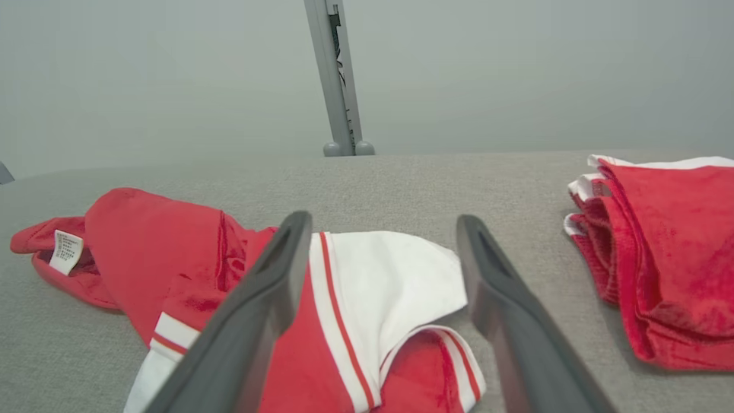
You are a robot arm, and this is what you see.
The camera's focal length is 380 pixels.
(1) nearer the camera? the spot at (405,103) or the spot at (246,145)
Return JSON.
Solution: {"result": "spot at (405,103)"}
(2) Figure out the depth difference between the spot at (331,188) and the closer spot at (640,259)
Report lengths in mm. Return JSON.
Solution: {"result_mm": 192}
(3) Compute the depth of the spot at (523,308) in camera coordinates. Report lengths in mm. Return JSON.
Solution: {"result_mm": 76}
